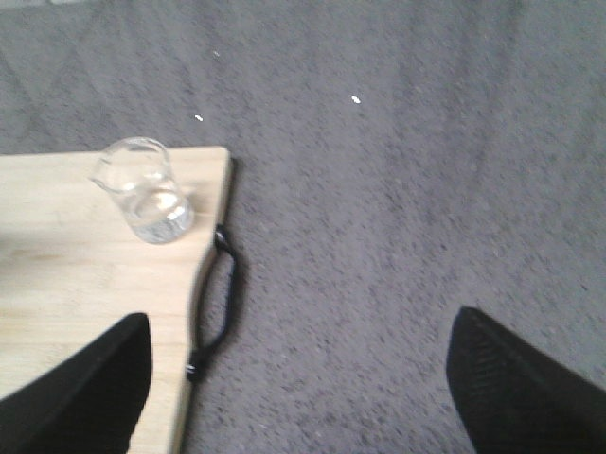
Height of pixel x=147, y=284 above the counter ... 17 millimeters
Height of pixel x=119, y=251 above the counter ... 17 millimeters
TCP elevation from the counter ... 167 millimeters
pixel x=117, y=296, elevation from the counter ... 16 millimeters
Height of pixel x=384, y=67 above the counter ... 0 millimeters
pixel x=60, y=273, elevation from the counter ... 17 millimeters
